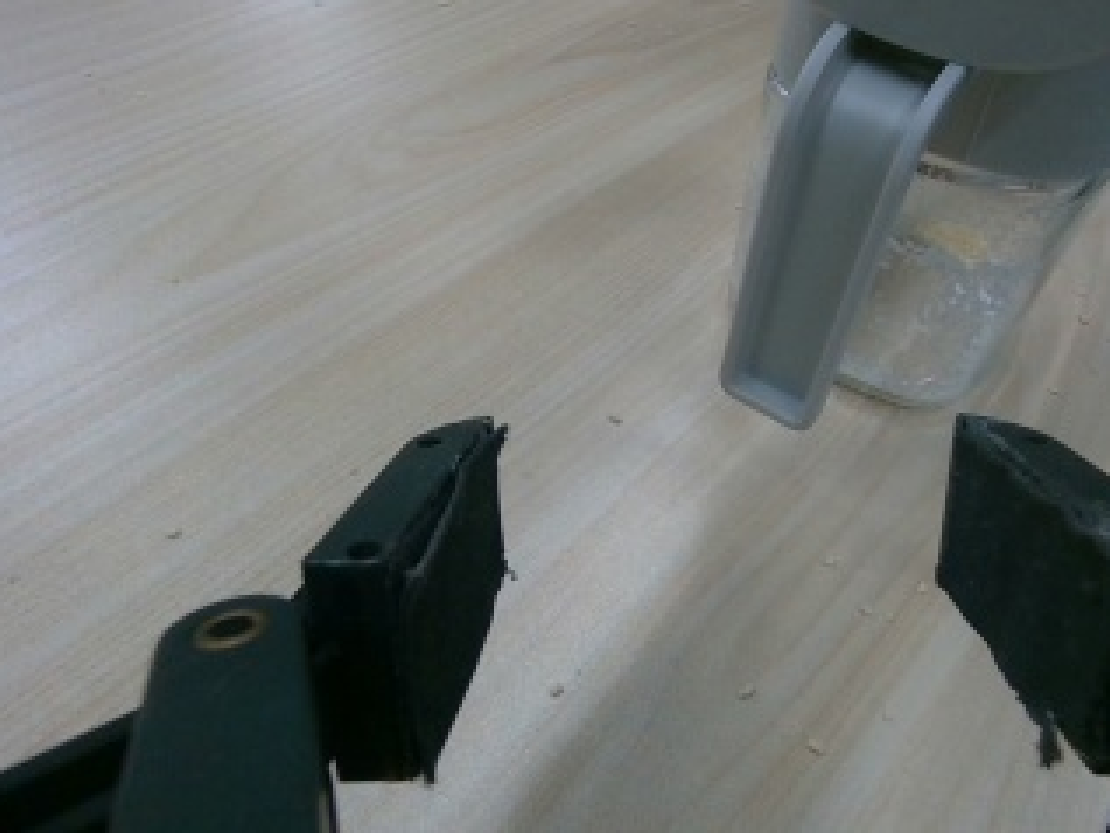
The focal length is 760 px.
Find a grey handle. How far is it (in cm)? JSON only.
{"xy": [870, 96], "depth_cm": 12.0}
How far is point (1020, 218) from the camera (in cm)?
14.7
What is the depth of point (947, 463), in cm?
18.3
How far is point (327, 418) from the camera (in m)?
0.18
